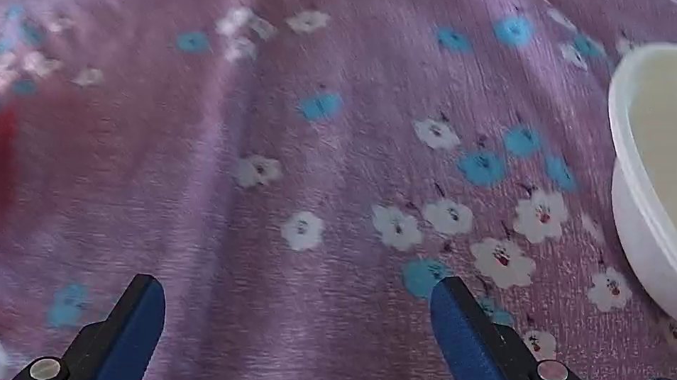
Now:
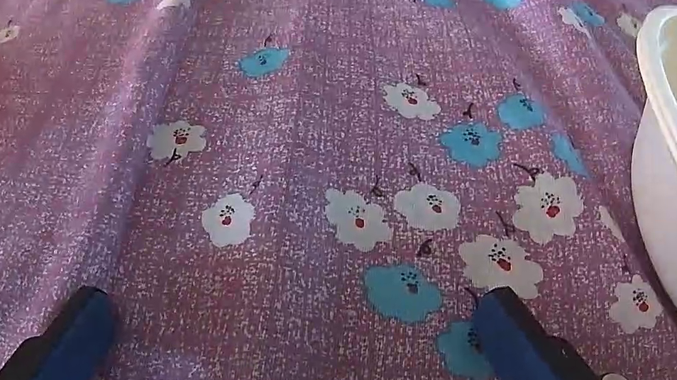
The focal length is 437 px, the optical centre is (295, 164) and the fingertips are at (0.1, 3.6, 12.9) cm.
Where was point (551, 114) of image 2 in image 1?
[548, 139]
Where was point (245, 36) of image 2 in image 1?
[302, 83]
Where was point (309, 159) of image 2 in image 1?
[359, 183]
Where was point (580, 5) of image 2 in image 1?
[579, 38]
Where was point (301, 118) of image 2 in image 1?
[352, 152]
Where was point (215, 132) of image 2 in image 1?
[286, 164]
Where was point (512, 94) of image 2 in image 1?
[515, 126]
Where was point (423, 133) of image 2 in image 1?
[446, 160]
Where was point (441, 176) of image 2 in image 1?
[459, 193]
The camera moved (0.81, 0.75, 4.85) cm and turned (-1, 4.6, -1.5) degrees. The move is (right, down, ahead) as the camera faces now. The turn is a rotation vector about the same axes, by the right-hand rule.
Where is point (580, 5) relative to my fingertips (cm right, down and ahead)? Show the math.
In image 1: (579, 38)
Lens distortion: large, but it mostly cancels out here
Corrected for the turn = (579, 38) rotated by (1, -4.6, 1.5) degrees = (536, 43)
Disparity in x = 536 − 580 = -44 px
Pixels from centre = 536 − 295 = 241 px
Depth = (focal length × move right − pixels from centre × move ahead) ÷ disparity = (437 × 0.81 − 241 × 4.85) ÷ (-44) = (353.97 − 1168.85) ÷ (-44) = -814.88 ÷ (-44) = 18.5 cm
Right of the camera ≈ 15.1 cm
Down from the camera ≈ -8.5 cm
From the fingertips = (right, down, depth) − fingertips = (15.1, -8.5, 18.5) − (0.1, 3.6, 12.9) = (15.0, -12.1, 5.6) cm
Would the fingertips close on that exact spot? no
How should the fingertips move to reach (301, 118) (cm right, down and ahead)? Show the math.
In image 1: (352, 152)
Lens distortion: small
Corrected for the turn = (352, 152) rotated by (1, -4.6, 1.5) degrees = (317, 146)
Disparity in y = 146 − 118 = 28 px
Pixels from centre = 146 − 164 = -18 px
Depth = (focal length × move down − pixels from centre × move ahead) ÷ disparity = (437 × 0.75 − (-18) × 4.85) ÷ 28 = (327.75 − (-87.3)) ÷ 28 = 415.05 ÷ 28 = 14.8 cm
Right of the camera = (x − centre x) × depth ÷ focal length = (301 − 295) × 14.8 ÷ 437 = 0.2 cm
Down from the camera = (y − centre y) × depth ÷ focal length = (118 − 164) × 14.8 ÷ 437 = -1.6 cm
From the fingertips = (right, down, depth) − fingertips = (0.2, -1.6, 14.8) − (0.1, 3.6, 12.9) = (0.1, -5.2, 1.9) cm
Would the fingertips close on that exact spot? no
